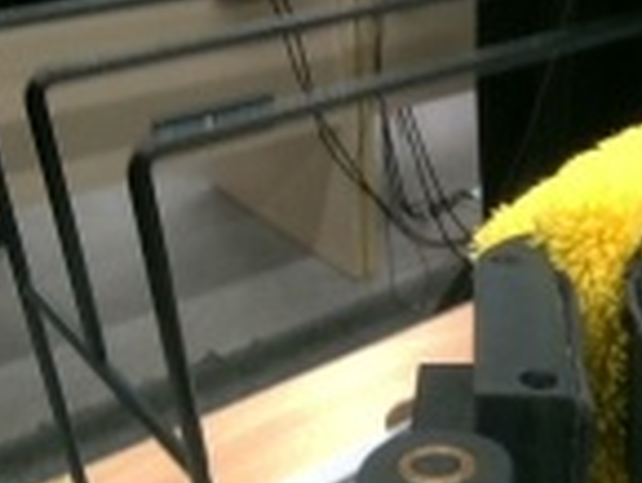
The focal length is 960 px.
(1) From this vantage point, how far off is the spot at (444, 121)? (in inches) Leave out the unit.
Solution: 73.7
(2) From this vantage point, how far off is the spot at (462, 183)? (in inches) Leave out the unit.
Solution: 77.5
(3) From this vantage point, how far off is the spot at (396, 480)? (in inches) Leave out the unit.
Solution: 2.8
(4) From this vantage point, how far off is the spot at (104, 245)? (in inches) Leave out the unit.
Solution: 79.2
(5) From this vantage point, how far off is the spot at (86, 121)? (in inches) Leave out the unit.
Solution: 58.3
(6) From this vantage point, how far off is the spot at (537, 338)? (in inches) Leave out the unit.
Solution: 3.3
